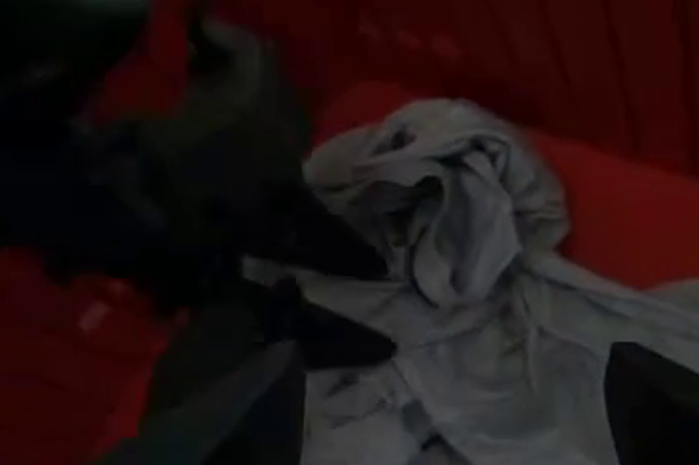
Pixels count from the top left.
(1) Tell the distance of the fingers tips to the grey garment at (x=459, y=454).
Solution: The grey garment at (x=459, y=454) is 205 millimetres away.
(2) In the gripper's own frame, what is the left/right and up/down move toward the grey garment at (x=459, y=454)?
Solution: Move 19 millimetres right and 134 millimetres down.
